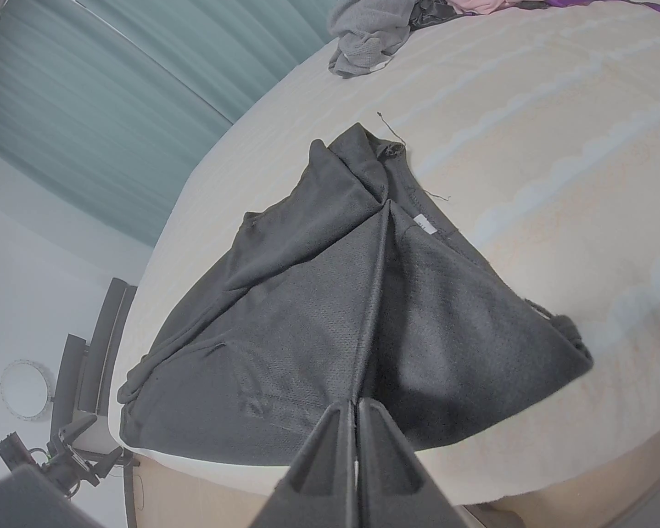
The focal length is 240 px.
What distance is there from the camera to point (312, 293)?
0.482 ft

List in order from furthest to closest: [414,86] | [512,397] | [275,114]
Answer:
[275,114], [414,86], [512,397]

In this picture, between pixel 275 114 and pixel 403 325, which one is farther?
pixel 275 114

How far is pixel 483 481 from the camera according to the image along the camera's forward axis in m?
0.064

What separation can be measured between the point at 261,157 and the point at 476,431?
48.1 cm

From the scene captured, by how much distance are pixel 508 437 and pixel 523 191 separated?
125mm

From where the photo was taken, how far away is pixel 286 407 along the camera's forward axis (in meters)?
0.130

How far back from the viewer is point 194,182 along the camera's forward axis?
37.59 inches

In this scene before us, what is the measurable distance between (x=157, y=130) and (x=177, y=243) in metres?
1.439

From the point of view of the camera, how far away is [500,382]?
0.075 m

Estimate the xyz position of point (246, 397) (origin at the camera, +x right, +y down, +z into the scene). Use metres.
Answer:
(-0.065, 0.099, 0.159)

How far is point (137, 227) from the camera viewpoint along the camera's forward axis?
1.989 metres

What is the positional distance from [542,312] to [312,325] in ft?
0.390

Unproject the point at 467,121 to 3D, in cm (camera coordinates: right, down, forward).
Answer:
(10.6, -11.6, 15.6)

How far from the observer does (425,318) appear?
10.5cm

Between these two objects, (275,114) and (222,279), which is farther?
(275,114)

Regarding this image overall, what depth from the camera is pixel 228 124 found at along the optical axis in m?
1.437

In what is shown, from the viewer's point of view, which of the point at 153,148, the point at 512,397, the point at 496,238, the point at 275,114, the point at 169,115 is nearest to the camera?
the point at 512,397

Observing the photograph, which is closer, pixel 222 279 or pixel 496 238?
pixel 496 238

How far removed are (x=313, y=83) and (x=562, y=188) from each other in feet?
1.939

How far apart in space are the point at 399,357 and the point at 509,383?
51 mm

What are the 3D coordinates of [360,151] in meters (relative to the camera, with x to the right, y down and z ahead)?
(0.023, -0.089, 0.178)

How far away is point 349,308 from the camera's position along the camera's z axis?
12.4 centimetres
